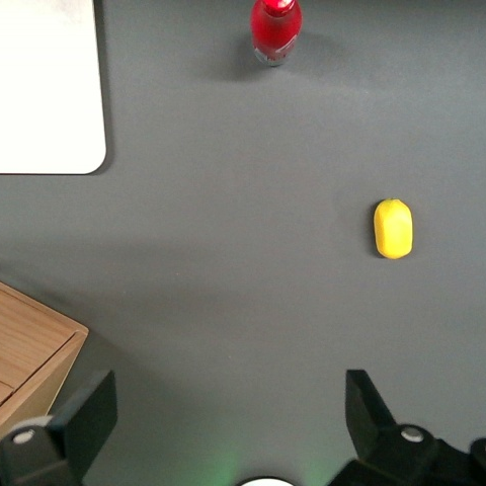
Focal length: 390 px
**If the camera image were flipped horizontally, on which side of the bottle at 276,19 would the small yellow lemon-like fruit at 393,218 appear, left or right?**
Left.

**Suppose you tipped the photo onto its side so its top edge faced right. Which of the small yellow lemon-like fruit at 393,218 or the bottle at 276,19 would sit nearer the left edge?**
The small yellow lemon-like fruit.

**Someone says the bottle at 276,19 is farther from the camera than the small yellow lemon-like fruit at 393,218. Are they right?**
No.

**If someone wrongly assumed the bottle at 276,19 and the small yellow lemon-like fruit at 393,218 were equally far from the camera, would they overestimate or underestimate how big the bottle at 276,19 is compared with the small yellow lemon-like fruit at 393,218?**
Overestimate.

